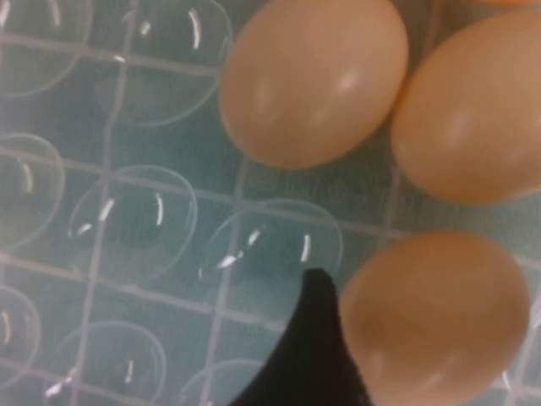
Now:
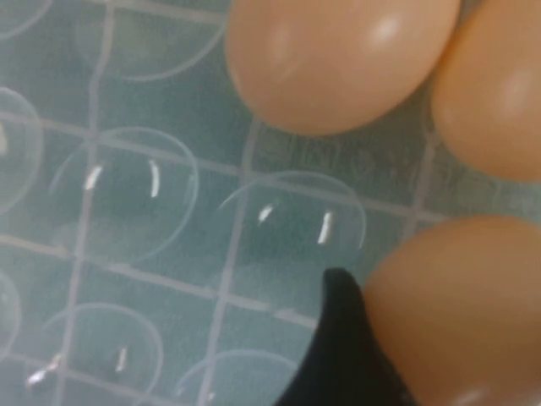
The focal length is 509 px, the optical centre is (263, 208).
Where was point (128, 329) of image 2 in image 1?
[136, 343]
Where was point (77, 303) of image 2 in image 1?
[90, 321]
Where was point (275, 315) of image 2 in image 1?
[266, 327]
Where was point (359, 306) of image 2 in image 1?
on the gripper
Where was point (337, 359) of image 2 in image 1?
on the gripper
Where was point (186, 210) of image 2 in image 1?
[187, 235]
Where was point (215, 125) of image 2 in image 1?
[211, 162]
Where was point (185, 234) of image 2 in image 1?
[186, 257]
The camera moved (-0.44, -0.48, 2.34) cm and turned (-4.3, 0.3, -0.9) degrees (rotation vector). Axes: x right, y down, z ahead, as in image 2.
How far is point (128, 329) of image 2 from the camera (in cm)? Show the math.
Match in image 1: (136, 343)
Lens distortion: small
Without the rotation = (136, 343) rotated by (4.3, -0.3, 0.9) degrees = (134, 301)
Shift in y = 301 - 329 = -28 px
Pixels from centre = 301 - 208 = 93 px
Depth = (focal length × move down - pixels from centre × move ahead) / shift = (509 × (-0.48) - 93 × 2.34) / (-28) = (-244.32 - 217.62) / (-28) = -461.94 / (-28) = 16.5 cm
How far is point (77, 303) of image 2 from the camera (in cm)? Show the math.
Match in image 1: (90, 321)
Lens distortion: small
Without the rotation = (90, 321) rotated by (4.3, -0.3, 0.9) degrees = (88, 279)
Shift in y = 279 - 303 = -24 px
Pixels from centre = 279 - 208 = 71 px
Depth = (focal length × move down - pixels from centre × move ahead) / shift = (509 × (-0.48) - 71 × 2.34) / (-24) = (-244.32 - 166.14) / (-24) = -410.46 / (-24) = 17.1 cm
